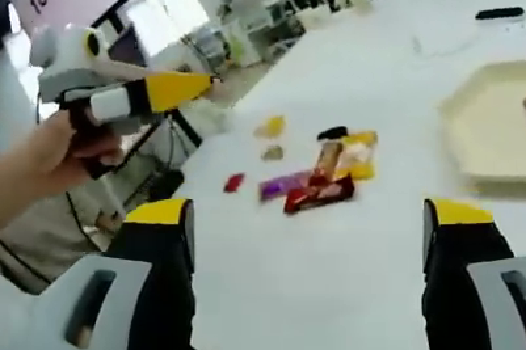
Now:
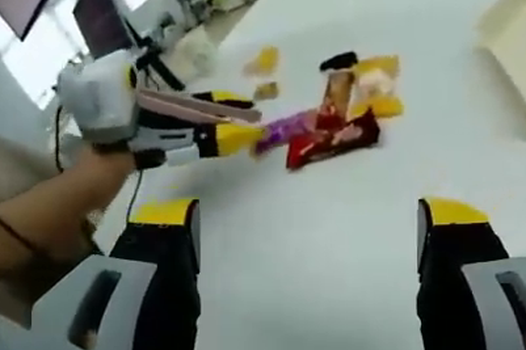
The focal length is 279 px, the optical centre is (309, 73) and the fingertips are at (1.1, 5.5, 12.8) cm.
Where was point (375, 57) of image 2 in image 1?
[361, 131]
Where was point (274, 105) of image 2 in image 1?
[279, 165]
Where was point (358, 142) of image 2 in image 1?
[338, 196]
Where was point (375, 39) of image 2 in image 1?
[364, 114]
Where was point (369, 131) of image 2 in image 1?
[346, 189]
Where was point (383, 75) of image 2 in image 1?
[364, 147]
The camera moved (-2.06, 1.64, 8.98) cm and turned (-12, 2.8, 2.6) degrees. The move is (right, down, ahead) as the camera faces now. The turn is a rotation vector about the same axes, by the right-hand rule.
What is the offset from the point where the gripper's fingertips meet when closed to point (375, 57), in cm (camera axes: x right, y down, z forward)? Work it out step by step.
Match in image 1: (361, 131)
Lens distortion: small
Without the rotation = (361, 131) rotated by (12, -2.8, -2.6) degrees = (347, 70)
Shift in x = 347 - 375 = -28 px
Pixels from centre = 347 - 309 = 38 px
Depth = (focal length * move right - pixels from centre * move ahead) / shift = (279 * (-2.06) - 38 * 8.98) / (-28) = (-574.74 - 341.24) / (-28) = -915.98 / (-28) = 32.7 cm
Right of the camera ≈ 8.0 cm
Down from the camera ≈ -2.0 cm
From the fingertips = (right, down, depth) - fingertips = (8.0, -2.0, 32.7) - (1.1, 5.5, 12.8) = (6.9, -7.5, 19.9) cm
Between the fingers? no
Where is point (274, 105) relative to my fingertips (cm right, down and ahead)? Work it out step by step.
Match in image 1: (279, 165)
Lens distortion: small
Without the rotation = (279, 165) rotated by (12, -2.8, -2.6) degrees = (270, 105)
Shift in x = 270 - 274 = -4 px, too small to triangulate
Depth ≈ 35.9 cm
Right of the camera = (x - centre x) * depth / focal length = (274 - 309) * 35.9 / 279 = -4.5 cm
Down from the camera = (y - centre y) * depth / focal length = (105 - 73) * 35.9 / 279 = 4.1 cm
From the fingertips = (right, down, depth) - fingertips = (-4.5, 4.1, 35.9) - (1.1, 5.5, 12.8) = (-5.6, -1.4, 23.1) cm
Between the fingers? no
